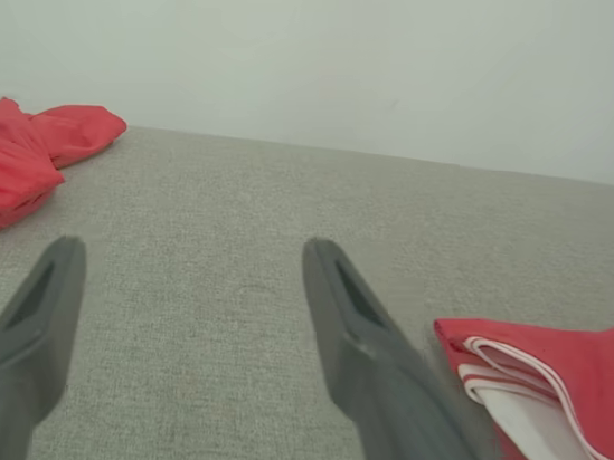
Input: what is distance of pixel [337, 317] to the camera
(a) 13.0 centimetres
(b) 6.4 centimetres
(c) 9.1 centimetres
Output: c
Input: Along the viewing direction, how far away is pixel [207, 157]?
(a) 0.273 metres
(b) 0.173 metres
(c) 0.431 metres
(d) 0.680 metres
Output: c
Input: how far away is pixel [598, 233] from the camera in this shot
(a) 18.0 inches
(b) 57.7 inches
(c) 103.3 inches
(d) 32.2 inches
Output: a
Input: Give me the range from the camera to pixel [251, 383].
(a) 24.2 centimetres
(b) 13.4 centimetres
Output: a
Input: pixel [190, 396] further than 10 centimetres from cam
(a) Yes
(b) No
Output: a
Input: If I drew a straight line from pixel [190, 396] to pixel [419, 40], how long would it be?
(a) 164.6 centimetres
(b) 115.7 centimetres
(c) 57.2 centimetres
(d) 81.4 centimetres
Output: c
